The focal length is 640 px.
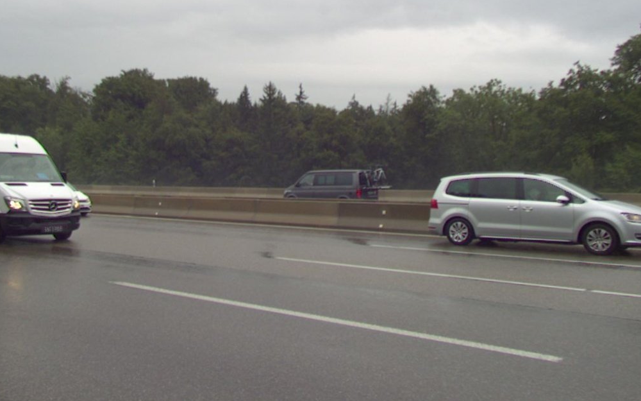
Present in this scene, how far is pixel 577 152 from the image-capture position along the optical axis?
247ft

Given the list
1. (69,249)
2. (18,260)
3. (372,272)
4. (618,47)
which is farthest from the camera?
(618,47)

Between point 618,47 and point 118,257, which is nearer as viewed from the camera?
point 118,257

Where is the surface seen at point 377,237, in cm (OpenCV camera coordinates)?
(167, 108, 1980)

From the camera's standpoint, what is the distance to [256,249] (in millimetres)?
13693

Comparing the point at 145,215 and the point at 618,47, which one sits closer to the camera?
the point at 145,215

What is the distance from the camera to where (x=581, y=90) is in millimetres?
68405

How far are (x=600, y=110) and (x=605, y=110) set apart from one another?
0.51m

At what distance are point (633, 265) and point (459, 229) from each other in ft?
13.2

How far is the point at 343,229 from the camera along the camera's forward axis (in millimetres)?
20494

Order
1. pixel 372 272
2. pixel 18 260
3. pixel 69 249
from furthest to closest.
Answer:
pixel 69 249 → pixel 18 260 → pixel 372 272

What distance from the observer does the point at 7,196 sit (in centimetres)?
1359

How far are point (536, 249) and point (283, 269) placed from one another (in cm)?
664

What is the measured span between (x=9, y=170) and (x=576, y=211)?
43.5 feet

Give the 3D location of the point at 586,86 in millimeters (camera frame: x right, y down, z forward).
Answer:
(27977, -11938, 71620)

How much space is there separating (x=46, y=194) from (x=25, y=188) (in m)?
0.48

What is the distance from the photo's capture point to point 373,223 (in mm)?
19970

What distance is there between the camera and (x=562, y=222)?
14.1 meters

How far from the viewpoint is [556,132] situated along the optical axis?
7076 centimetres

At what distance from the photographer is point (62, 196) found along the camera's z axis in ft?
48.3

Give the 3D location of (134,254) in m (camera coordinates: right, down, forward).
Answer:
(-3.63, 1.03, 12.22)

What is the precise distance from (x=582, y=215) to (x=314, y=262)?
19.6 feet
